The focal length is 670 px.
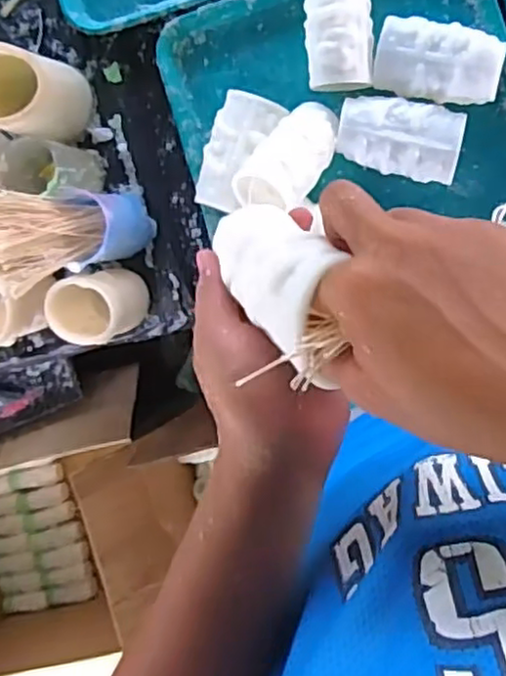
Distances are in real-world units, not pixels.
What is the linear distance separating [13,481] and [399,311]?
141.3cm

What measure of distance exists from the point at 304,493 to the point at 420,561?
0.070 m

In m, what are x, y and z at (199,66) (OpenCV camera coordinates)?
(-0.056, -0.288, 0.685)

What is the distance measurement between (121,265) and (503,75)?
1.443ft

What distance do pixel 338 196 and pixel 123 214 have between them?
15.32 inches

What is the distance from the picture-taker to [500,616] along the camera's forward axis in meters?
0.303

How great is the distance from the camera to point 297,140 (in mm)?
583

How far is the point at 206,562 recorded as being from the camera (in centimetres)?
37.2

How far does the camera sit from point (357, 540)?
1.254 feet

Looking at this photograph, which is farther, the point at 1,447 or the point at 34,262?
the point at 1,447

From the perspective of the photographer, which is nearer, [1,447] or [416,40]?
[416,40]

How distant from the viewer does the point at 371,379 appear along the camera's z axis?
28.9 centimetres

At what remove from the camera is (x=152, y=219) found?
717mm

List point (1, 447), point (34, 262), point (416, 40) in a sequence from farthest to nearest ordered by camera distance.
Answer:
point (1, 447), point (34, 262), point (416, 40)

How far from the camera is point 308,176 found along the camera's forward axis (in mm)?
604

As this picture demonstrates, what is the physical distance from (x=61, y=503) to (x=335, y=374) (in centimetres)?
132.5

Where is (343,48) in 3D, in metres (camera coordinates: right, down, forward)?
(0.083, -0.270, 0.584)

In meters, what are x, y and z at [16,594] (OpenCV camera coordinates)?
(-0.472, 0.507, 1.575)

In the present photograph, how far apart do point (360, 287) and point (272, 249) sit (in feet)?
0.227

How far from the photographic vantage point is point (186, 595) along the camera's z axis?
0.375m

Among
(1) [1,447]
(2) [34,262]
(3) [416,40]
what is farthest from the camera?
(1) [1,447]

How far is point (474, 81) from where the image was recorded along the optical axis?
569 millimetres
